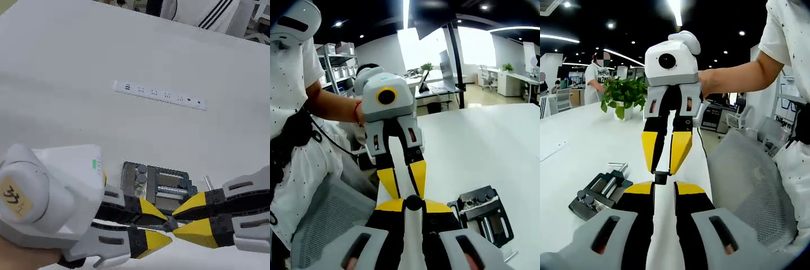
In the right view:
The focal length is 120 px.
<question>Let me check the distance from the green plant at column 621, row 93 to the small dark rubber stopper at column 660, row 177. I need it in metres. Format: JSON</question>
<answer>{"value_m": 0.688}</answer>
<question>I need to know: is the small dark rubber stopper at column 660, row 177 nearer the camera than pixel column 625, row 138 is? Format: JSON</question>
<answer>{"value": true}</answer>
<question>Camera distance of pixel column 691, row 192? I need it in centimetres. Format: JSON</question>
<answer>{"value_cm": 8.7}</answer>
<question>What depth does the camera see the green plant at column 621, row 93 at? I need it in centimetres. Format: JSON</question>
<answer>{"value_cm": 65.5}</answer>
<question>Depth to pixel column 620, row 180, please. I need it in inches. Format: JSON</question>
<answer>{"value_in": 10.1}</answer>
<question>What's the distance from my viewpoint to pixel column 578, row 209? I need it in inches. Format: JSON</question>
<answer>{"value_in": 5.3}</answer>
